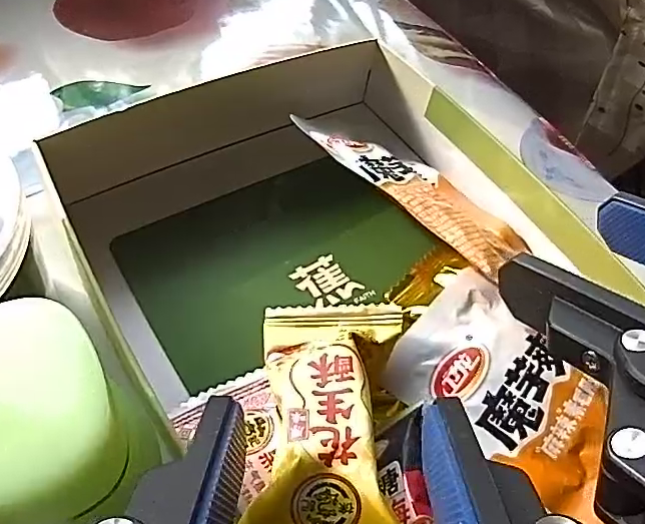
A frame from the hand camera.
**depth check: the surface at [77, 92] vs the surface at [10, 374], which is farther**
The surface at [77, 92].

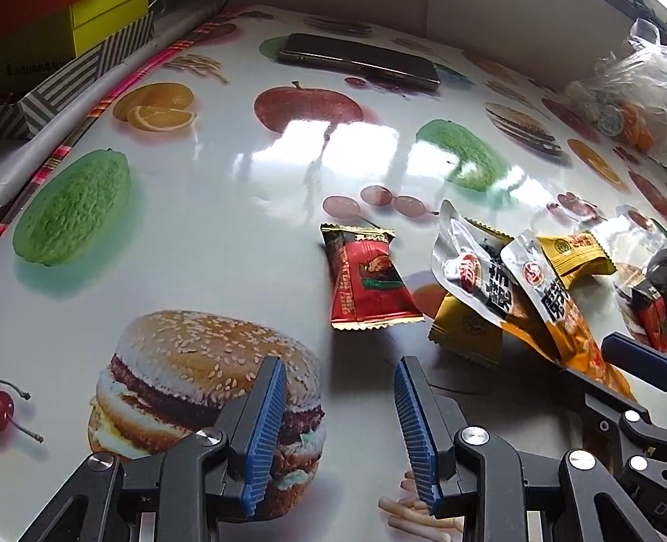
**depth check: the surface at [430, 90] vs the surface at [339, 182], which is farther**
The surface at [430, 90].

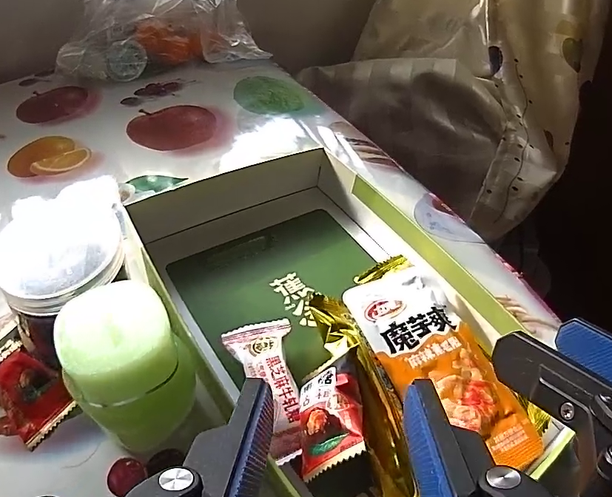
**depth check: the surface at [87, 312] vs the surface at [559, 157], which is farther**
The surface at [559, 157].

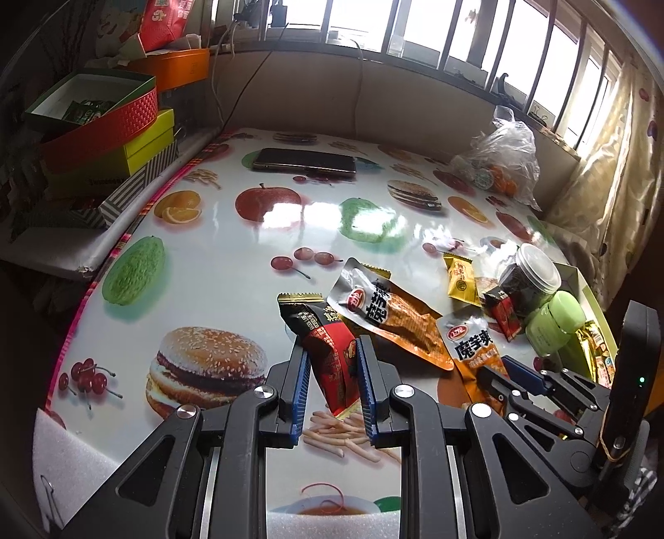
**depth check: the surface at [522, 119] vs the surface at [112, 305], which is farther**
The surface at [522, 119].

